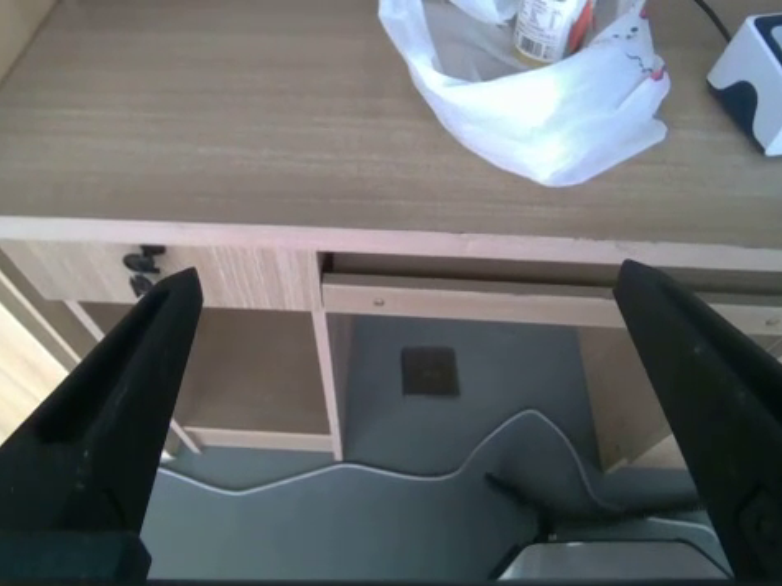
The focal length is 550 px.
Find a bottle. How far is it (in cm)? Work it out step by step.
Pixel: (558, 38)
Edge pixels: (514, 33), (586, 33)
Apparent span = 586 − 514 = 72 px
Actual span ≈ 6.3 cm
Depth = focal length × actual span ÷ apparent span = 550 × 6.3 ÷ 72 = 48.1 cm
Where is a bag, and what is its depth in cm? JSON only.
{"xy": [558, 120], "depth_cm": 38.2}
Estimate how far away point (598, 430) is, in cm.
101.8
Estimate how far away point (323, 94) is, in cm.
50.1
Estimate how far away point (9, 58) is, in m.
0.52
